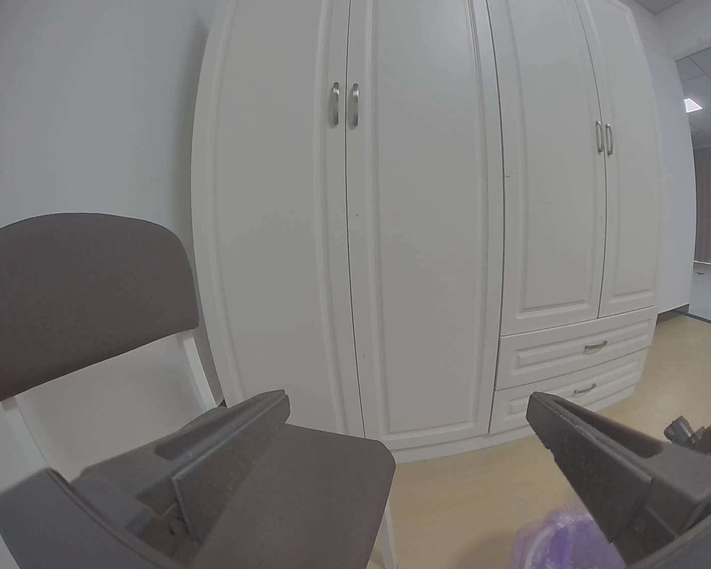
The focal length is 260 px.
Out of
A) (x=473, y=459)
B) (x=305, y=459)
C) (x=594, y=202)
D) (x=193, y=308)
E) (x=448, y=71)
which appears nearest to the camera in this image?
(x=305, y=459)

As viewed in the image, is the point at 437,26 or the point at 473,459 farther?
the point at 473,459

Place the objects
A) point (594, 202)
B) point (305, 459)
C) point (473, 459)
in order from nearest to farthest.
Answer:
point (305, 459)
point (594, 202)
point (473, 459)

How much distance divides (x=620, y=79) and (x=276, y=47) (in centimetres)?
112.7

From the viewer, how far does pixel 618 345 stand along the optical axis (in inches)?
25.82

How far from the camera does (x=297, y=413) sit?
71.8cm

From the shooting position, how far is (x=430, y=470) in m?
0.72

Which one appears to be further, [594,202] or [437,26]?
[594,202]

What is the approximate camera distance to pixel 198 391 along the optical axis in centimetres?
46.6

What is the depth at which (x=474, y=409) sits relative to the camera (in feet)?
2.34

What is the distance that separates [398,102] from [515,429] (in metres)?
1.07

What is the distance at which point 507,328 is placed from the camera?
0.65 meters

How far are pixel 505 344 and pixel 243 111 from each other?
921 mm

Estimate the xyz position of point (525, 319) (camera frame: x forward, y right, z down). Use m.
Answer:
(0.644, 0.478, 0.107)

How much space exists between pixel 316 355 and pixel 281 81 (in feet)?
2.23

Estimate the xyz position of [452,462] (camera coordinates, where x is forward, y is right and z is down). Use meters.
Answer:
(0.735, 0.295, 0.598)

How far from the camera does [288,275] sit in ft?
2.06

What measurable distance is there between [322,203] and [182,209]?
403mm

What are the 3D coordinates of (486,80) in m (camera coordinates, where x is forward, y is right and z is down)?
(0.504, 0.319, -0.532)

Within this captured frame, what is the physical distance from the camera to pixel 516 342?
656mm

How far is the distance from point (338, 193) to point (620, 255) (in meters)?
0.93

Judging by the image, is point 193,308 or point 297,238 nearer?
point 193,308

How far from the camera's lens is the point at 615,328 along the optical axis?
2.101 ft
